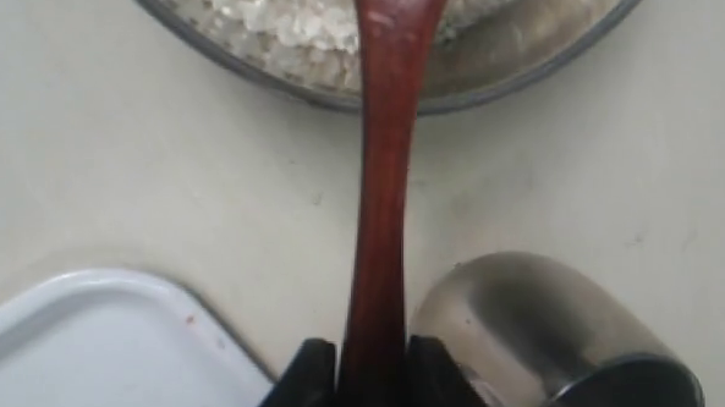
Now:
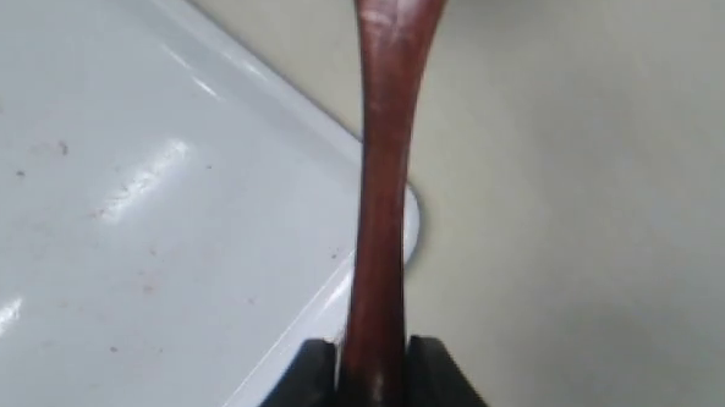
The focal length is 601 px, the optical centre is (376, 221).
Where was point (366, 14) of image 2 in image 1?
moved
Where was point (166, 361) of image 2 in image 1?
out of view
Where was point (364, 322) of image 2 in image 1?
moved
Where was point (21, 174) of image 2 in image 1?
out of view
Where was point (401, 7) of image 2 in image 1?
moved
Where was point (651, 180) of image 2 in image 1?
out of view
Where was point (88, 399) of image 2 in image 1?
out of view
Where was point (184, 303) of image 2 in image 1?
out of view
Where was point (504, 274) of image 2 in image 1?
out of view
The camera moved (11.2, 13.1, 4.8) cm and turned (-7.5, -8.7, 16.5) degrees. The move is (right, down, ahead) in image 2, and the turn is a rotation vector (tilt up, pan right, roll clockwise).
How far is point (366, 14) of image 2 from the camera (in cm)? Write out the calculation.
Match in image 1: it moved, so can't triangulate
Depth by eye ~ 9.7 cm
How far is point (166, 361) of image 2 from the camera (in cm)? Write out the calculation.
Match in image 1: out of view, so can't triangulate
Depth by eye ~ 24.8 cm
